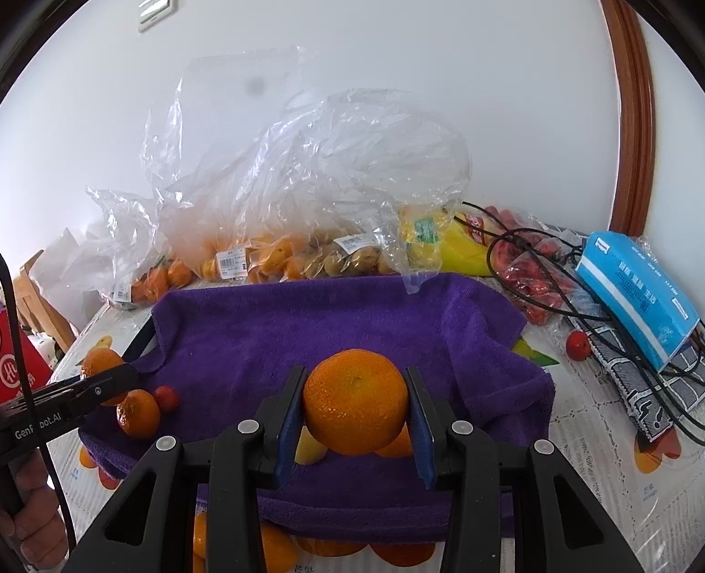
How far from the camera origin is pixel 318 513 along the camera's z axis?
0.101 m

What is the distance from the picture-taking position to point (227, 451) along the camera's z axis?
2.38 inches

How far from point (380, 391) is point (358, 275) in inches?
8.91

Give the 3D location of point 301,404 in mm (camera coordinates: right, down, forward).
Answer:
(-19, 43, 95)

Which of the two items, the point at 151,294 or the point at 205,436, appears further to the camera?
the point at 151,294

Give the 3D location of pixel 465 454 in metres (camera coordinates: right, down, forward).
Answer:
(0.031, 0.045, 0.062)

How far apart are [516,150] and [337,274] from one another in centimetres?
33.3

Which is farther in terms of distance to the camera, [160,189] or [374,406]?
[160,189]

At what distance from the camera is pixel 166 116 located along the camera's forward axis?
0.179m

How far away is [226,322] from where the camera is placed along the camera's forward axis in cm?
28.2

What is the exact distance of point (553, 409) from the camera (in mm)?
158

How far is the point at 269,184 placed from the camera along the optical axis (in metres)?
0.260

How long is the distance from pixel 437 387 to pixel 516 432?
0.246ft

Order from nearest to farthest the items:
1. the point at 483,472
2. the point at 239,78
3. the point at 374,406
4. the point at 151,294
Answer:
the point at 483,472
the point at 374,406
the point at 239,78
the point at 151,294

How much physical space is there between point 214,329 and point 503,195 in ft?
1.462

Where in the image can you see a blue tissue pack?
[637, 292]

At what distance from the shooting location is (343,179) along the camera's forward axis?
8.85 inches

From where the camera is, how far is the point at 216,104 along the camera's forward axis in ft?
0.833
